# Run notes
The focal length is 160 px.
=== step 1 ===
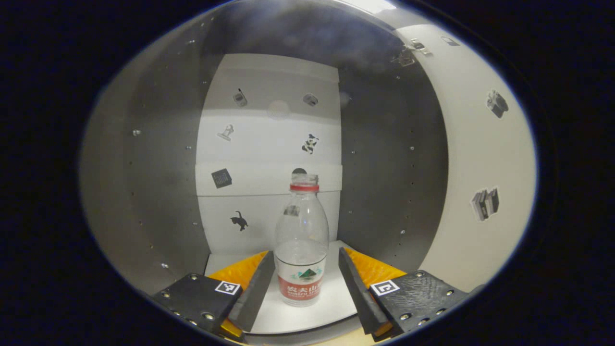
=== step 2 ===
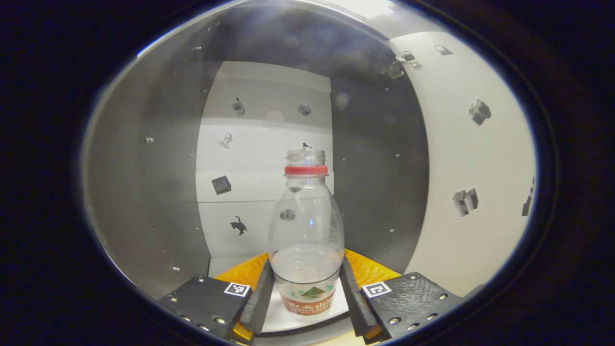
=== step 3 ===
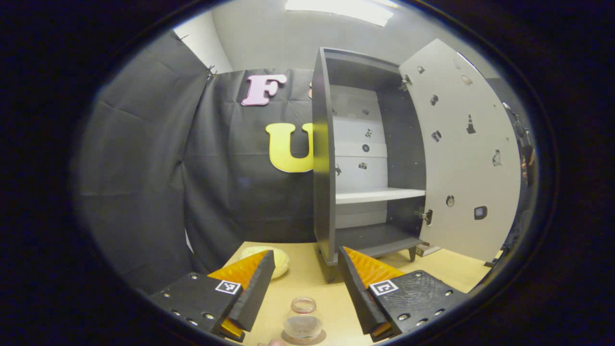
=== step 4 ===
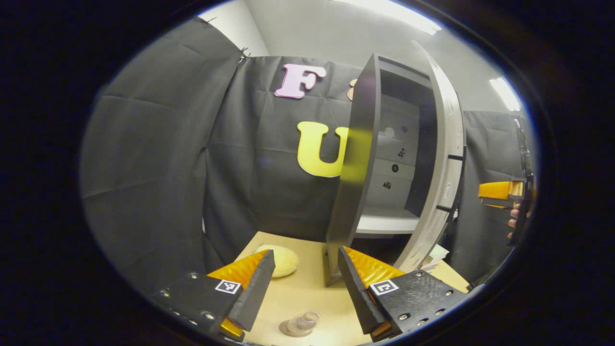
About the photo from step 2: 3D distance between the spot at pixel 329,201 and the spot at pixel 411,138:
22.5 centimeters.
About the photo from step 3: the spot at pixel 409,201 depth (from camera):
51.8 centimeters.
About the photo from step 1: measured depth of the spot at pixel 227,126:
29.9 centimeters.
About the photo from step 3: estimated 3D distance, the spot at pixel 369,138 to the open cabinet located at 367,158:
12.5 centimeters.
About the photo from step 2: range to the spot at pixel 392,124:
25.1 centimeters.
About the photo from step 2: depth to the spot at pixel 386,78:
23.7 centimeters.
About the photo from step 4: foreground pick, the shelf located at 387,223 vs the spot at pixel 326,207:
The shelf located at 387,223.
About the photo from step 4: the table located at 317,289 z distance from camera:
45.8 centimeters.
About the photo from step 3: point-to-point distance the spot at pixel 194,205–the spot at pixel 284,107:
84.9 centimeters.
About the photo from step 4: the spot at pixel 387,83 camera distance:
45.1 centimeters.
